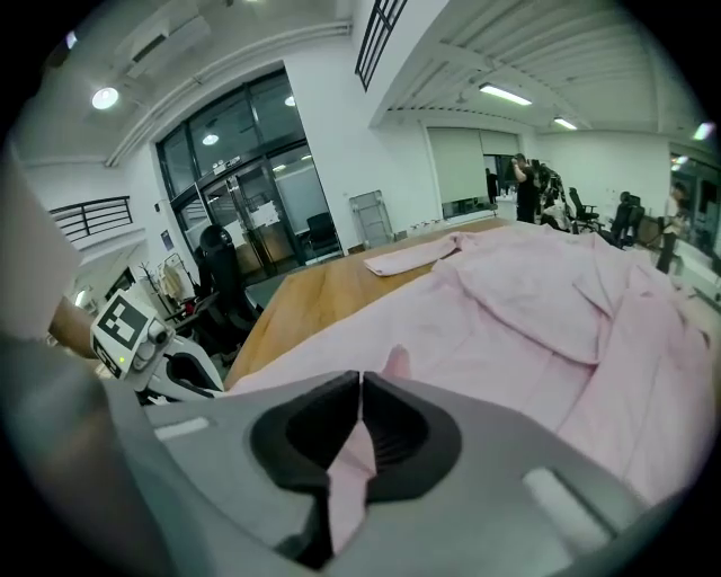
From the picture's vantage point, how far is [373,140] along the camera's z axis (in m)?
2.668

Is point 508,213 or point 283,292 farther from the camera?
point 508,213

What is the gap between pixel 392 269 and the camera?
41.8 cm

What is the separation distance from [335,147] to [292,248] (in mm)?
2295

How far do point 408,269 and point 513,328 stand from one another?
26.4cm

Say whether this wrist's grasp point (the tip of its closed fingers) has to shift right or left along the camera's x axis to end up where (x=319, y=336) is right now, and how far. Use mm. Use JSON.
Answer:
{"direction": "left", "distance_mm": 61}

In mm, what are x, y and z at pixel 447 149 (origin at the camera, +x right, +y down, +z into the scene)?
(1962, -3206, 2983)

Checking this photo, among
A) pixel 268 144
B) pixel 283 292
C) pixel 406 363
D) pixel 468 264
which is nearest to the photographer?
pixel 406 363

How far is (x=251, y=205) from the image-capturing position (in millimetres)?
3046

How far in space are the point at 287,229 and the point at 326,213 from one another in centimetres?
91.2

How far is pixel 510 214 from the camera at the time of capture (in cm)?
282.2

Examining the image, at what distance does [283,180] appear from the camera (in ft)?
9.903

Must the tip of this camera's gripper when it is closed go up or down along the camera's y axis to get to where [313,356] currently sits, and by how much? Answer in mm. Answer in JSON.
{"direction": "down", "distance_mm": 43}

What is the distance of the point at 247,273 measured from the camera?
362.8 cm

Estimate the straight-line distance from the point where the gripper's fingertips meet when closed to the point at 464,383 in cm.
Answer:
12.2

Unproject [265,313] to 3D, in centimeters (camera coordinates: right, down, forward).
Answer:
(-25.7, 6.6, 41.2)

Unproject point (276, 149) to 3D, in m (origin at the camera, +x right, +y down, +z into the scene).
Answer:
(-1.722, -2.816, 2.621)

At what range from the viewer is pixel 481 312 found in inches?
8.35

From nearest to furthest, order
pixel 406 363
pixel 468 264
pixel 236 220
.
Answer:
pixel 406 363 → pixel 468 264 → pixel 236 220

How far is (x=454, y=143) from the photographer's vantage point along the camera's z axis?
293.6 cm

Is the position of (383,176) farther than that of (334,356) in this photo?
Yes

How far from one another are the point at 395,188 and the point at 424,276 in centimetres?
351.8

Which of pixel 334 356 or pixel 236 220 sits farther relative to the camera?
pixel 236 220

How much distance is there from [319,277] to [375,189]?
10.680 feet

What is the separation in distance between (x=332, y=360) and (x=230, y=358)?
182.7cm

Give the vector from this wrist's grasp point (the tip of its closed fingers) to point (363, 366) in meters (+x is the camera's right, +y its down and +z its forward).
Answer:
(0.008, 0.041, 0.087)

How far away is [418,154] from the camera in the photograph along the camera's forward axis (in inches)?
114.06
